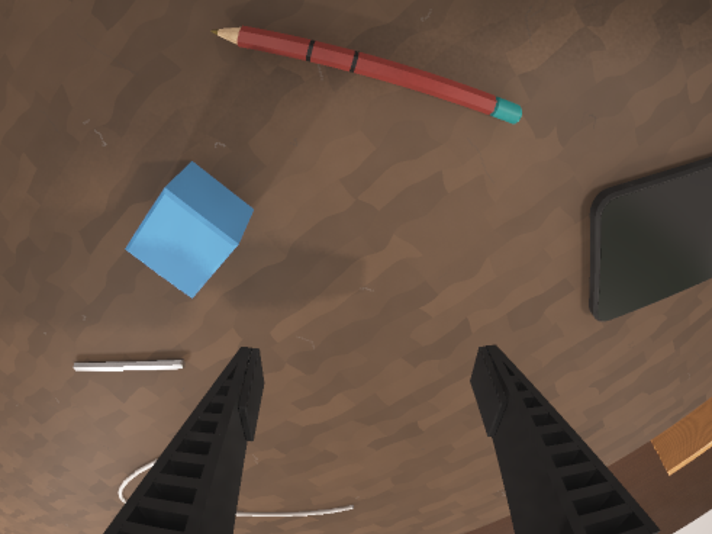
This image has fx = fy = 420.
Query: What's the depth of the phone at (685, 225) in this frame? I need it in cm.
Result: Around 16.2 cm.
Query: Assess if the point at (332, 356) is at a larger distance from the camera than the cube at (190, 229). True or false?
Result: True.
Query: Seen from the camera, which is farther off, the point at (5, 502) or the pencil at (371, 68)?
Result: The point at (5, 502).
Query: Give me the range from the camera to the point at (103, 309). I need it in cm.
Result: Around 18.6 cm.
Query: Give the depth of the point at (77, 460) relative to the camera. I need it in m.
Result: Around 0.267 m.
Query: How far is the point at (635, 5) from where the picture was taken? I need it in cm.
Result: Around 11.9 cm.
